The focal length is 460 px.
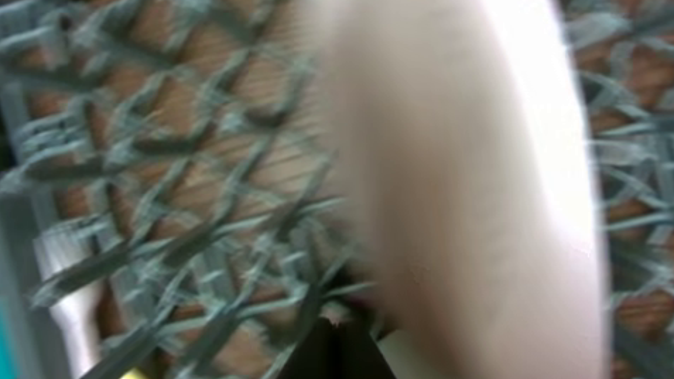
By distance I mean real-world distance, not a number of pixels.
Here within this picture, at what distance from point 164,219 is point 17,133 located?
103 millimetres

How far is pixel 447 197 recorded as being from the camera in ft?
0.709

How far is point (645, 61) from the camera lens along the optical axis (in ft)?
0.830

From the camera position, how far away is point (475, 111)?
0.206 meters

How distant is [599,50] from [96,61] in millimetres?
289

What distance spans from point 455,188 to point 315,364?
0.515 ft

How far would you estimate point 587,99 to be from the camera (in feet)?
0.821

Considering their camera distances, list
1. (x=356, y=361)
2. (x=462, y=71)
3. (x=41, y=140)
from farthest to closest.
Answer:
(x=41, y=140), (x=462, y=71), (x=356, y=361)

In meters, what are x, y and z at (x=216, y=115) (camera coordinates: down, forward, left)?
(-0.044, 0.269, 0.071)

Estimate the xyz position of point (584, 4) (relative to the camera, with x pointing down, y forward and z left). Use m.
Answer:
(-0.101, 0.248, -0.136)

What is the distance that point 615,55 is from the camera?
250 millimetres

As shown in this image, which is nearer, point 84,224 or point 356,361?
point 356,361

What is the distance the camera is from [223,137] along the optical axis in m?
0.270

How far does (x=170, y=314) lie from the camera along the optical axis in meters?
0.283

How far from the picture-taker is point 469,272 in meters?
0.219

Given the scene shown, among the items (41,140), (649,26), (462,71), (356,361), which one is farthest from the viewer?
(41,140)

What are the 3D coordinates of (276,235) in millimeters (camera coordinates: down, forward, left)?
(27, 273, 36)

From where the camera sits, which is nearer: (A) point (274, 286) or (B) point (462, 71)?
(B) point (462, 71)

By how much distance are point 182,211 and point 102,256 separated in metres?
0.050

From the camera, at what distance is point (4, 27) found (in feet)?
0.875

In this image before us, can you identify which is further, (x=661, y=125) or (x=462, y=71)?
(x=661, y=125)

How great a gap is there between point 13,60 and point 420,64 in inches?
9.67
